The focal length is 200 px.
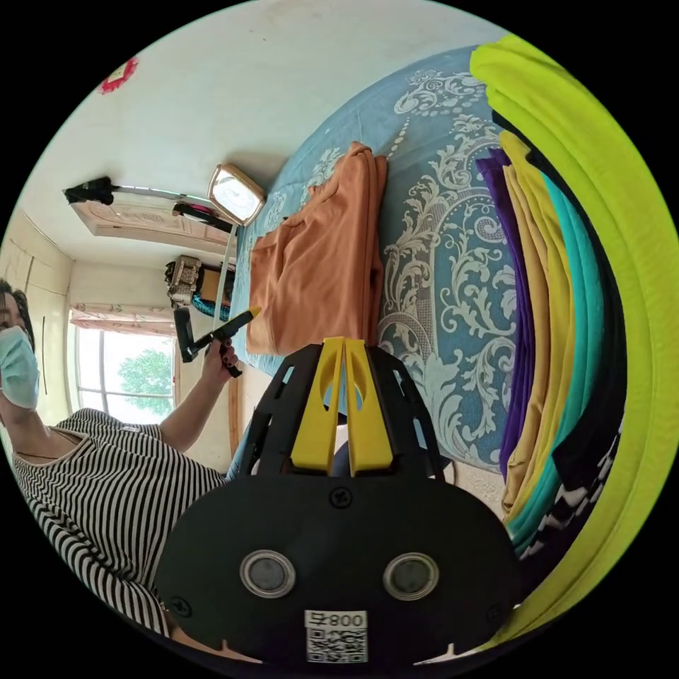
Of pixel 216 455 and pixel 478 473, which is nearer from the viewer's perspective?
pixel 478 473

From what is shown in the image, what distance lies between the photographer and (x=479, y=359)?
0.568 ft

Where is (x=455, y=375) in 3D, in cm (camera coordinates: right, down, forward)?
(12.1, 3.2, 19.0)

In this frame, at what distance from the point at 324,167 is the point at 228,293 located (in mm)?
2415

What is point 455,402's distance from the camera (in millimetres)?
185

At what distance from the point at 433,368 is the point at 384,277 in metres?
0.15

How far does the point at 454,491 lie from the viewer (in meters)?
0.04

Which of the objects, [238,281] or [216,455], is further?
[216,455]

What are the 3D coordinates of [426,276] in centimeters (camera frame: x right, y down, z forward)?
(10.6, -8.7, 22.8)

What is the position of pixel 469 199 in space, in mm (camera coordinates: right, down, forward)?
(161, -183, 177)

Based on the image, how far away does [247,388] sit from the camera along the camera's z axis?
275.7cm

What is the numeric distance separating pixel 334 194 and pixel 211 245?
2.32m

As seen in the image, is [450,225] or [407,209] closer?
[450,225]

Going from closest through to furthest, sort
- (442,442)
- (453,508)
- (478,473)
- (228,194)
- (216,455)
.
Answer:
(453,508) < (442,442) < (478,473) < (228,194) < (216,455)

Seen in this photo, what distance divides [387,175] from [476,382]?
1.203ft

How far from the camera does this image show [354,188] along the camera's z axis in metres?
0.27

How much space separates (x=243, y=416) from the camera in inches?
116.13

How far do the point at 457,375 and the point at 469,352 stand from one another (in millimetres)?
27

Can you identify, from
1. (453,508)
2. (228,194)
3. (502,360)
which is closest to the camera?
(453,508)

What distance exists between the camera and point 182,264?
1.87 meters

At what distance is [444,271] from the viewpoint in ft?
0.69

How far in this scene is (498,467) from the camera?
144 millimetres

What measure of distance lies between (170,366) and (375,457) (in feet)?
12.61
